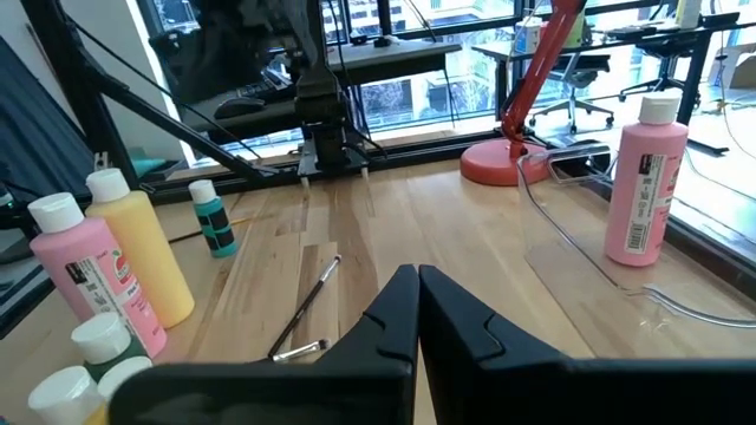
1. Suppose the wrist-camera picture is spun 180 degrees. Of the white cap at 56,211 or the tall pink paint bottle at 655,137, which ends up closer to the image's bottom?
the tall pink paint bottle
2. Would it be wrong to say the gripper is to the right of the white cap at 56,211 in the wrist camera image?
no
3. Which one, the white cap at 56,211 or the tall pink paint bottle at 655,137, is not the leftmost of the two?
the tall pink paint bottle
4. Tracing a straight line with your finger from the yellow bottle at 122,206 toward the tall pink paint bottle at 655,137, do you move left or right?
right
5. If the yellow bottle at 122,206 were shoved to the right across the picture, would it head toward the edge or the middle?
the middle
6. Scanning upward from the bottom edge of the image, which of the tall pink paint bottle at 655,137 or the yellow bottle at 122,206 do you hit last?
the tall pink paint bottle
